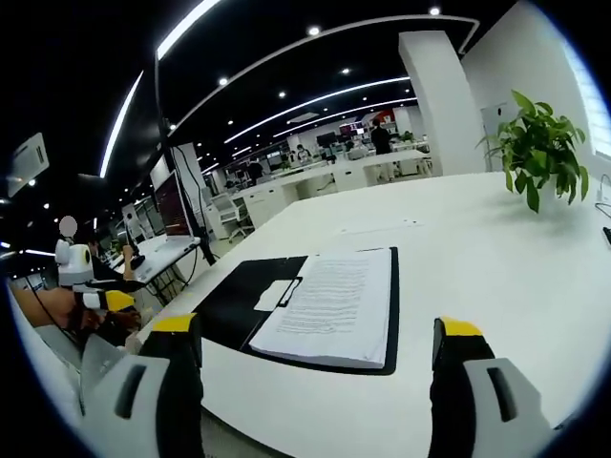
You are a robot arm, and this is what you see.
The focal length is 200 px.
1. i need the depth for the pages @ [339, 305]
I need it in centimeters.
Its depth is about 32.8 centimeters.
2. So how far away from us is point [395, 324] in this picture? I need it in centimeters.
About 26.1 centimeters from the camera.
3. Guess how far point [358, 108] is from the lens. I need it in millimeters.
It's about 5420 millimeters away.
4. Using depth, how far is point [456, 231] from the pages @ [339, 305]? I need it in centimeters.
That's roughly 36.0 centimeters.
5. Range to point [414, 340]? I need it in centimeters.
Maybe 22.5 centimeters.
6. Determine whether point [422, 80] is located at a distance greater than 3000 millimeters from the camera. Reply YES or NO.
NO
